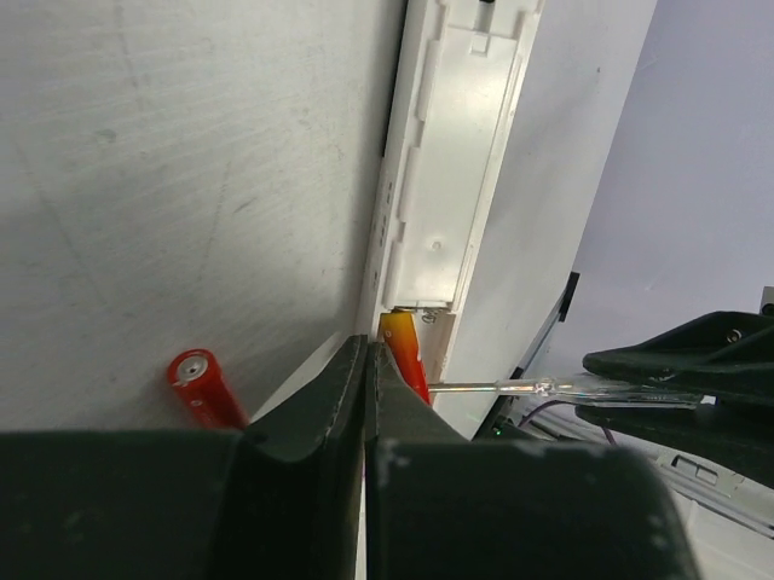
(1) Should the hand be moved left or right to match up with the battery at [405, 358]?
Solution: right
(2) Please tell me the depth of the battery at [405, 358] as seen from the camera. In inches, please.
Solution: 5.7
